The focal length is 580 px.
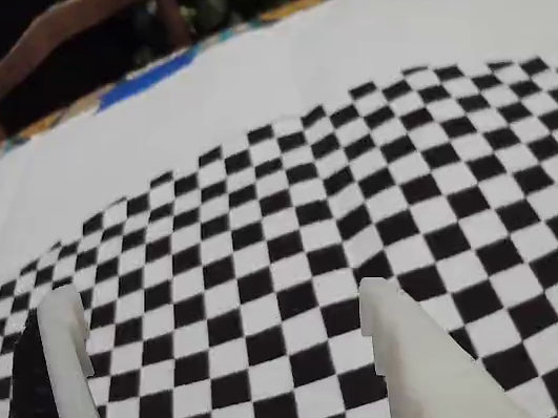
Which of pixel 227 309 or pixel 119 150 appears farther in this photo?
pixel 119 150

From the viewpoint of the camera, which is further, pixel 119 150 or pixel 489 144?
pixel 119 150

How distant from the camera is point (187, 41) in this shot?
2.759 feet

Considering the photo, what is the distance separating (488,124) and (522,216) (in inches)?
3.28

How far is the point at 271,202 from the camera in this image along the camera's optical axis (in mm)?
354

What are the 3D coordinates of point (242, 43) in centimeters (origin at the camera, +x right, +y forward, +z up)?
(-3.9, 56.7, 16.8)

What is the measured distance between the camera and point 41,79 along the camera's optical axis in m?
1.001

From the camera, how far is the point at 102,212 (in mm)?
424

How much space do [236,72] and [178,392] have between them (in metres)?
0.329

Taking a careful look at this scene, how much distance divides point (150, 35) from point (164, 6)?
24.7 centimetres

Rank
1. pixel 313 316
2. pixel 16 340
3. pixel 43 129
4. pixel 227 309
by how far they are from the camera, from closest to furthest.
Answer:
pixel 313 316 < pixel 227 309 < pixel 16 340 < pixel 43 129

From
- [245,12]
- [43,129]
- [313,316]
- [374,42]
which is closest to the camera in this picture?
[313,316]

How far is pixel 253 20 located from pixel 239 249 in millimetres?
361

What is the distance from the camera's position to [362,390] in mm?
233

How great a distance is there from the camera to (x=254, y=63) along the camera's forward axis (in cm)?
51.8

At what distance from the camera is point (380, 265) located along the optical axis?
281 millimetres

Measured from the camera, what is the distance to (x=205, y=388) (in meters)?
0.264

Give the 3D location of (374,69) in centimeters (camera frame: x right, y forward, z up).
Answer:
(7.2, 42.5, 10.6)

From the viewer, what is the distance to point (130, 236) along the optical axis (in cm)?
38.6

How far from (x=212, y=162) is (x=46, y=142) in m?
0.276

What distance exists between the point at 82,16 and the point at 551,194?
0.737 metres

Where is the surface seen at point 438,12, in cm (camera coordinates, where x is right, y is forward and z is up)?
(13.9, 46.5, 17.3)

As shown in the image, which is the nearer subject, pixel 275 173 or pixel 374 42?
pixel 275 173
